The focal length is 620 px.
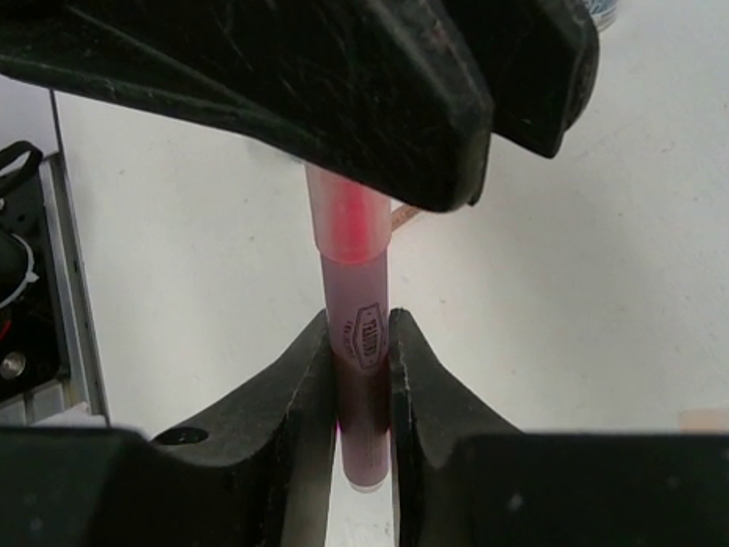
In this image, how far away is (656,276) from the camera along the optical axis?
1.307 feet

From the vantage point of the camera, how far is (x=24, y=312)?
0.471m

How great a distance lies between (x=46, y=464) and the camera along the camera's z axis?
3.4cm

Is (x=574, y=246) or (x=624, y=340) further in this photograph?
(x=574, y=246)

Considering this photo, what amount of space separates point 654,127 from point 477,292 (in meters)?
0.184

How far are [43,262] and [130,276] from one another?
0.240ft

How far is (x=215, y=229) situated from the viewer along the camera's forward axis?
0.481 m

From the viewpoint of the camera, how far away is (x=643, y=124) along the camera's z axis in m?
0.443

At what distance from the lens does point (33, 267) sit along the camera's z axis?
482 mm

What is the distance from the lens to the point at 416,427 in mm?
79

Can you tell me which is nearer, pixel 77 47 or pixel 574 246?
pixel 77 47

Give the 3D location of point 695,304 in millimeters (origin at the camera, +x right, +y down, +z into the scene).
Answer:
(214, 20, 386)

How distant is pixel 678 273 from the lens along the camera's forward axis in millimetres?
396

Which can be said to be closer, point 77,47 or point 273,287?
point 77,47

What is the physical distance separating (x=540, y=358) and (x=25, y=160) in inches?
18.01

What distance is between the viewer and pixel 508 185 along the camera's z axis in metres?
0.446

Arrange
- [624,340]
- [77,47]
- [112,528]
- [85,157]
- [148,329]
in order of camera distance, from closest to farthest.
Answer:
[112,528] → [77,47] → [624,340] → [148,329] → [85,157]

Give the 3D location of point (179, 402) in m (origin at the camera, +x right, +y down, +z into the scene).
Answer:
(-0.127, 0.088, 0.430)

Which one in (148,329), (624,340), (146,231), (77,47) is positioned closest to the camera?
(77,47)

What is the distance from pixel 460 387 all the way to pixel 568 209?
0.364 metres

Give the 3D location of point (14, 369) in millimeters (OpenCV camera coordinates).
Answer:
(-253, 69, 456)

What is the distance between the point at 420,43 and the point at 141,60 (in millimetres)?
43

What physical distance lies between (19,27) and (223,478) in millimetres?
72
